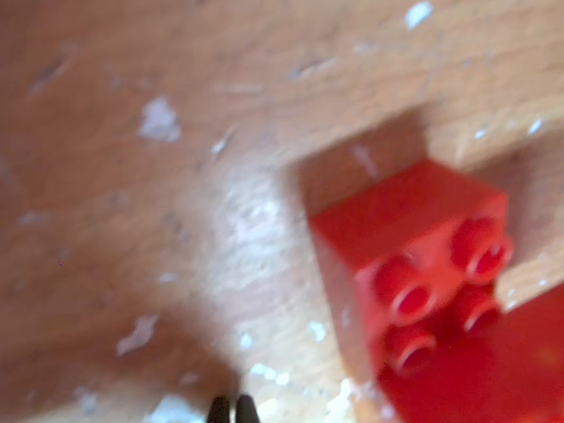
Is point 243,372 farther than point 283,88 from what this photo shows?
Yes

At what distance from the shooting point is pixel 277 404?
0.342 ft

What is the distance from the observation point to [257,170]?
6.8 centimetres

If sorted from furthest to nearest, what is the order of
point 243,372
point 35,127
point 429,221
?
point 243,372 > point 429,221 > point 35,127

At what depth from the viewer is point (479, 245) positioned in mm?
69

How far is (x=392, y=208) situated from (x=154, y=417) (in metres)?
0.075

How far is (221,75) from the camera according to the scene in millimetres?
57

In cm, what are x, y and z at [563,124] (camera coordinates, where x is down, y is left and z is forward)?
(-2.0, -6.9, 9.8)

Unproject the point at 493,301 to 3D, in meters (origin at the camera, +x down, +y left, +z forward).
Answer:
(0.018, -0.045, 0.084)

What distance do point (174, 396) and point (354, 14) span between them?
8.8cm

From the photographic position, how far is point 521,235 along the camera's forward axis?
0.373 ft

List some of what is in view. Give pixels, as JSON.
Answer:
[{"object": "red bricks", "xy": [430, 282]}]

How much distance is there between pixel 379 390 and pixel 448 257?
32 millimetres

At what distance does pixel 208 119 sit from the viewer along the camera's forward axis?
0.060m

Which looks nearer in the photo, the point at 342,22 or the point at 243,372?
the point at 342,22

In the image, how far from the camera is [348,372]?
0.107 metres

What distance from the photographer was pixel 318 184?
7.5 centimetres
